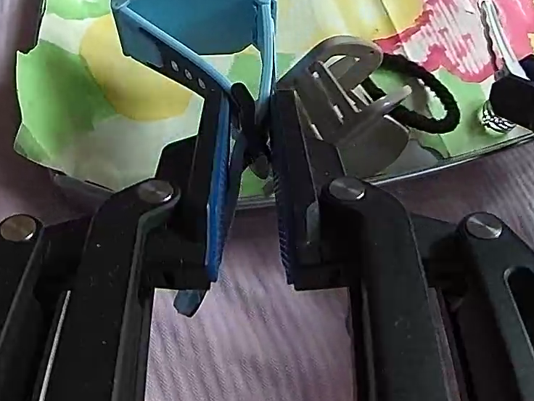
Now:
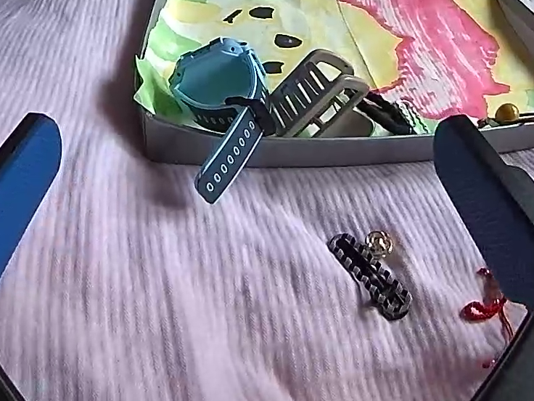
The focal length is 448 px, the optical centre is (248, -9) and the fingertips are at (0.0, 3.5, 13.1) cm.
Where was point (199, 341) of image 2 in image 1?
out of view
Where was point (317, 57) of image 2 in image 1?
[324, 54]
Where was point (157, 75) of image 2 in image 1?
[68, 54]
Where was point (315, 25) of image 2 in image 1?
out of view
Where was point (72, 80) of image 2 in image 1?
out of view
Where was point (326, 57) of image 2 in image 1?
[336, 48]
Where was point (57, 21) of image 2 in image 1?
out of view
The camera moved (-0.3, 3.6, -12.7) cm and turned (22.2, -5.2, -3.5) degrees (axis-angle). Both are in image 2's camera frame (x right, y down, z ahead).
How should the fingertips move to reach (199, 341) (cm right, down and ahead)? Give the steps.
Same point in image 1: out of view, so can't triangulate
Estimated depth ~ 13.0 cm
Right of the camera ~ -1.8 cm
Down from the camera ~ 13.2 cm
From the fingertips = (right, down, depth) - fingertips = (-1.8, 13.2, 13.0) - (0.0, 3.5, 13.1) = (-1.8, 9.7, -0.1) cm
Is that point where the fingertips would close? no
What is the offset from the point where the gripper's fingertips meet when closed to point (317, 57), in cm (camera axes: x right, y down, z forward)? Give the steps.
Same point in image 1: (324, 54)
Lens distortion: small
With the camera's turn undone = (324, 54) rotated by (-22.2, 5.2, 3.5) degrees = (371, 263)
Shift in y = 263 - 57 = 206 px
Pixels from centre = 263 - (-9) = 272 px
Depth = (focal length * move down - pixels from centre * move ahead) / shift = (448 * 3.6 - 272 * (-12.7)) / 206 = (1612.8 - (-3454.4)) / 206 = 5067.2 / 206 = 24.6 cm
Right of the camera = (x - centre x) * depth / focal length = (317 - 248) * 24.6 / 448 = 3.8 cm
Down from the camera = (y - centre y) * depth / focal length = (57 - (-9)) * 24.6 / 448 = 3.6 cm
From the fingertips = (right, down, depth) - fingertips = (3.8, 3.6, 24.6) - (0.0, 3.5, 13.1) = (3.8, 0.1, 11.5) cm
Is that point where the fingertips would close? no
